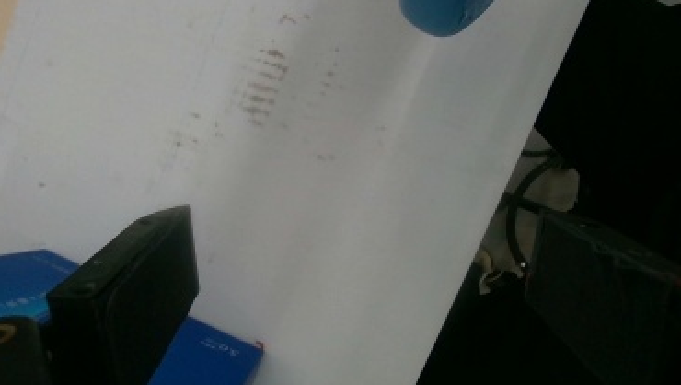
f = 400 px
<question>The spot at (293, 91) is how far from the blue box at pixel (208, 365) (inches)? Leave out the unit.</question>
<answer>9.7</answer>
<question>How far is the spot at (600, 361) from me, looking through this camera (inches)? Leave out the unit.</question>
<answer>3.0</answer>
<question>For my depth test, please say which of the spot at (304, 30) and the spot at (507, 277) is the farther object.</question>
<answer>spot at (507, 277)</answer>
